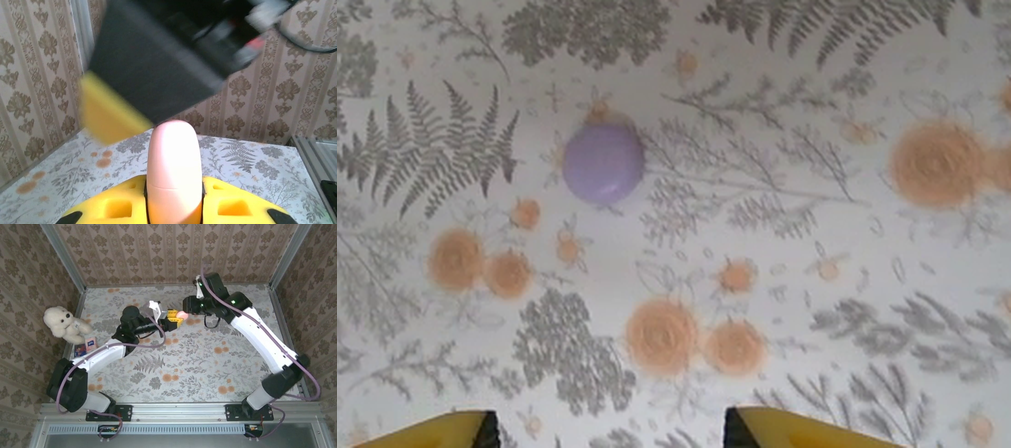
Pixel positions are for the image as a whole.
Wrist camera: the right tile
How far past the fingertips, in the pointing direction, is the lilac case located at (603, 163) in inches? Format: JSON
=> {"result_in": 12.3}
